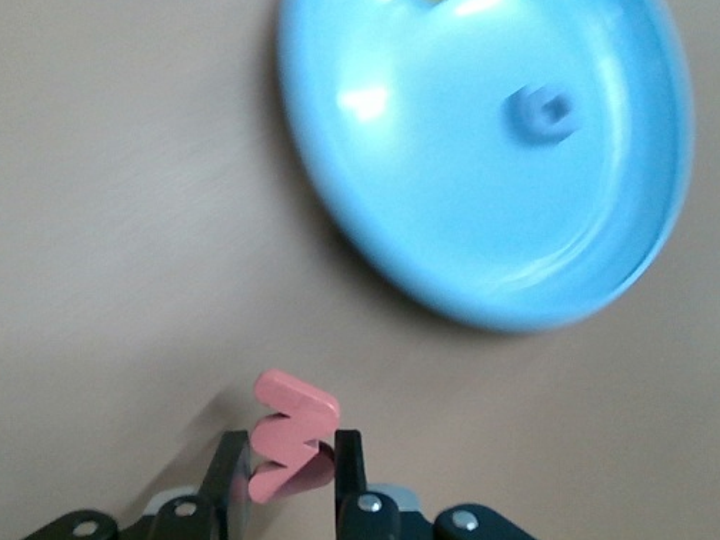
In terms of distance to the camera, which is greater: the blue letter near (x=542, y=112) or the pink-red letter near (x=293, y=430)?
That's the blue letter.
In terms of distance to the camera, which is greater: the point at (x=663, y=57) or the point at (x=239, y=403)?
That's the point at (x=663, y=57).
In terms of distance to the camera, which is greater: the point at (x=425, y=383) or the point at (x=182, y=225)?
That's the point at (x=425, y=383).
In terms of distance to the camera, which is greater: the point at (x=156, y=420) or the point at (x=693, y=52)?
That's the point at (x=693, y=52).
